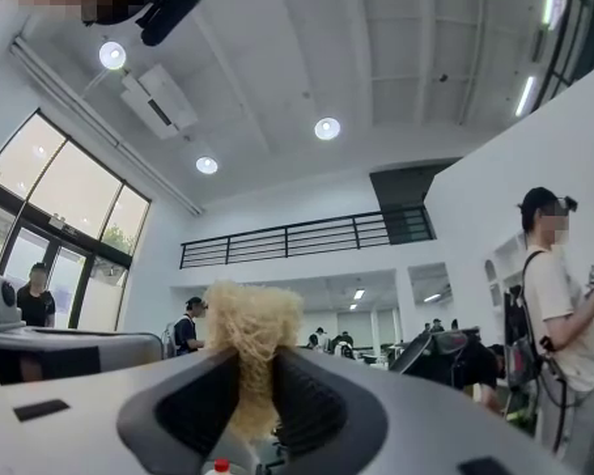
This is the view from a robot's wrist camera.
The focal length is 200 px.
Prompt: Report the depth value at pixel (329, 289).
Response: ~15.3 feet

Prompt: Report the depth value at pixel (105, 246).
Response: ~9.6 feet

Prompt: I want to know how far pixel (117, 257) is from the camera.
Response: ~10.4 feet

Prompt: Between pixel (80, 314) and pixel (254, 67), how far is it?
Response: ~20.0 feet

